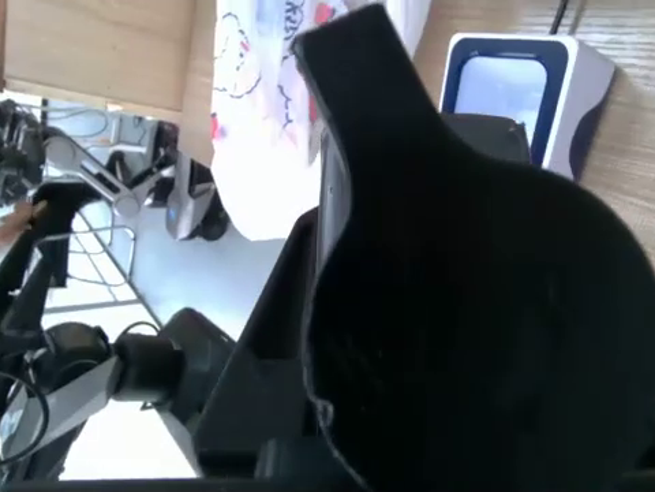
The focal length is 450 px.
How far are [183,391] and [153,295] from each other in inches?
96.33

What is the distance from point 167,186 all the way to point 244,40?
6.360ft

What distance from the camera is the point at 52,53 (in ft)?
2.247

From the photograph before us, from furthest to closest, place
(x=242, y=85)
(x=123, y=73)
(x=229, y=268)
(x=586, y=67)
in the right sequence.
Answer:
(x=229, y=268), (x=123, y=73), (x=242, y=85), (x=586, y=67)

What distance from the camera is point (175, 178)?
2210 mm

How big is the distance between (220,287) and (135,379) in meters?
1.669

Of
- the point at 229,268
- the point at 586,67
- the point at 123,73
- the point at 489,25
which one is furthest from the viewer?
the point at 229,268

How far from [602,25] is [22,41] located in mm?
732

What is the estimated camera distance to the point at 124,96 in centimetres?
76.5

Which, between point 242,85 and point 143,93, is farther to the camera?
point 143,93

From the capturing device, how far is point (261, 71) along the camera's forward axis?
1.472 feet

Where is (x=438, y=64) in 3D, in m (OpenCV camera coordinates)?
(0.100, -0.163, 0.396)

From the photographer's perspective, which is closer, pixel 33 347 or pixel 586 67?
pixel 586 67

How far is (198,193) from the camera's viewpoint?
212.2 centimetres

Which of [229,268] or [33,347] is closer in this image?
[33,347]

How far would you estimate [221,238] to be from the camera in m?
2.192

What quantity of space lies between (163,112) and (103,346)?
44.6cm

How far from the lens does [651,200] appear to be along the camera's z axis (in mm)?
270

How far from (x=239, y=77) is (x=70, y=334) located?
0.350 m

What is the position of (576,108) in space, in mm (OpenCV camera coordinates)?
(155, -85, 267)

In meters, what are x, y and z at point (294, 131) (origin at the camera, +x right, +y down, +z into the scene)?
(-0.034, -0.121, 0.479)

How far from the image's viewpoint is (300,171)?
0.485 meters

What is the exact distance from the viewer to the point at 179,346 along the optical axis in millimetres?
574
